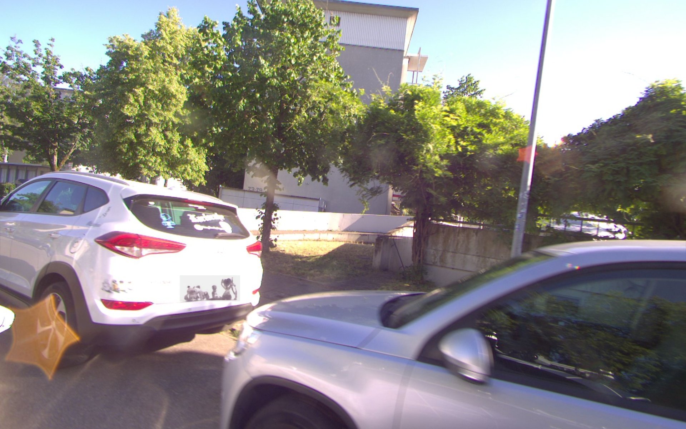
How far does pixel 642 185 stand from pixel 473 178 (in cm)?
295

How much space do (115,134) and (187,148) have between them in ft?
10.6

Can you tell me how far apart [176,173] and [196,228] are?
19.4 m

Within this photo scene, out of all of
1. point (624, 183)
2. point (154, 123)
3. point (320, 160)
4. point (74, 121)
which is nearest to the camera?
point (624, 183)

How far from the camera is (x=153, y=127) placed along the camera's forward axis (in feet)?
56.7

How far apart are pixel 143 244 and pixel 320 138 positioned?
23.3 feet

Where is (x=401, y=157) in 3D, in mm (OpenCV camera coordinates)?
(1279, -1440, 7887)

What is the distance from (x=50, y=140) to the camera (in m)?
23.9

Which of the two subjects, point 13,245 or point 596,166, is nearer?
point 13,245

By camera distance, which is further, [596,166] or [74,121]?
[74,121]

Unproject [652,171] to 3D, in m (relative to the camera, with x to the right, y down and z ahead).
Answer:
(5.14, -0.84, 5.90)

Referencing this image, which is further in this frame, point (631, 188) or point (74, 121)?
point (74, 121)

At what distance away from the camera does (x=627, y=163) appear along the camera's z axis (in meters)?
5.98

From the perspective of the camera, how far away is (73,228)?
3.04 metres

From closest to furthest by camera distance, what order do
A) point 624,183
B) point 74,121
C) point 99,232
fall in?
point 99,232, point 624,183, point 74,121

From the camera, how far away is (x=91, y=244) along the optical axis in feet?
9.31

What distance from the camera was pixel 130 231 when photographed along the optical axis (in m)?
2.85

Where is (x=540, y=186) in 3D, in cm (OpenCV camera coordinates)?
(405, -74, 729)

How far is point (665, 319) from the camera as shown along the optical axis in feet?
6.75

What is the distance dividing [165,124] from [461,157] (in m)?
15.6

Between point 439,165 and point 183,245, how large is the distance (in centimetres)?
554

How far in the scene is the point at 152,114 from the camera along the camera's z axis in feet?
52.2

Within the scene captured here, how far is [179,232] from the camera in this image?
3136 millimetres
